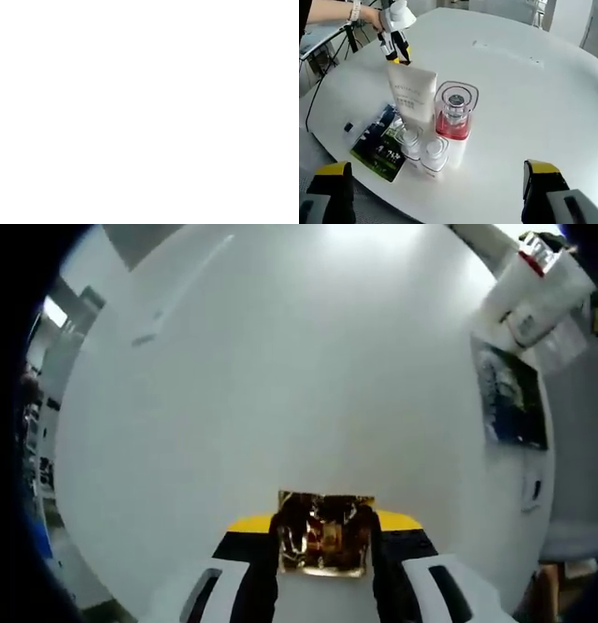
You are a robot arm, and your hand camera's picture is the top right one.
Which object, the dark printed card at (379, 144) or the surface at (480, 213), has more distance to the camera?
dark printed card at (379, 144)
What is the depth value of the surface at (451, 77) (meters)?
0.405
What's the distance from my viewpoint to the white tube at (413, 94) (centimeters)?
14.5
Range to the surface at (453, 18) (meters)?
0.775
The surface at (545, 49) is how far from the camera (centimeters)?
57.2
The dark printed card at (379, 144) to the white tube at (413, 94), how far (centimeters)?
17.8
